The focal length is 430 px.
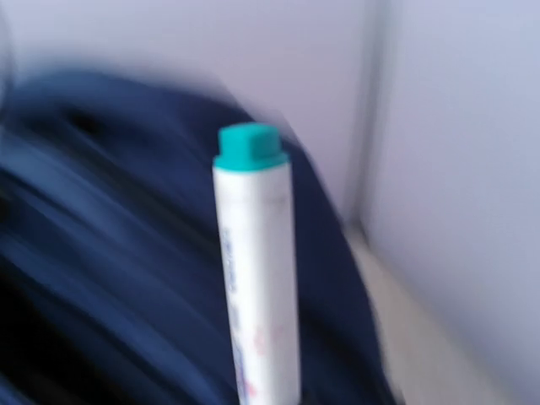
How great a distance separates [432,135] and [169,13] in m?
0.460

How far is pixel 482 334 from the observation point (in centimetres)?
63.6

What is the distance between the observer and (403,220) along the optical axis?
78.6 cm

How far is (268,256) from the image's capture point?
69mm

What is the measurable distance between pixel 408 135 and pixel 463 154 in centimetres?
12.7

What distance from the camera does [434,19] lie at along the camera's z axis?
2.067 ft

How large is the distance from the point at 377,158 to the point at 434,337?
14.18 inches

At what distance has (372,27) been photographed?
0.747 metres

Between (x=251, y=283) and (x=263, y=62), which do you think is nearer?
(x=251, y=283)

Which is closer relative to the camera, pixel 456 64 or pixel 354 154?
pixel 456 64

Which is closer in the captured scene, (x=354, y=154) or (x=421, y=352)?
(x=421, y=352)

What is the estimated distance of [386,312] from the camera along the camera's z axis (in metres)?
0.690

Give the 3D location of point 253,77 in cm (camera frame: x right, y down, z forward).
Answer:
(-2.0, -20.7, 69.4)

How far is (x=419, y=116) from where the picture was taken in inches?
27.83

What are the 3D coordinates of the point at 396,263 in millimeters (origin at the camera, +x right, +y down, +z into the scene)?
(254, 118, 809)

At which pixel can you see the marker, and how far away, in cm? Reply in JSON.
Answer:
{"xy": [253, 270], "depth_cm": 7.0}

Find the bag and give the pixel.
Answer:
[101,253]

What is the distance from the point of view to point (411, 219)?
768 millimetres

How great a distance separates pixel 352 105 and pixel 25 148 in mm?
712
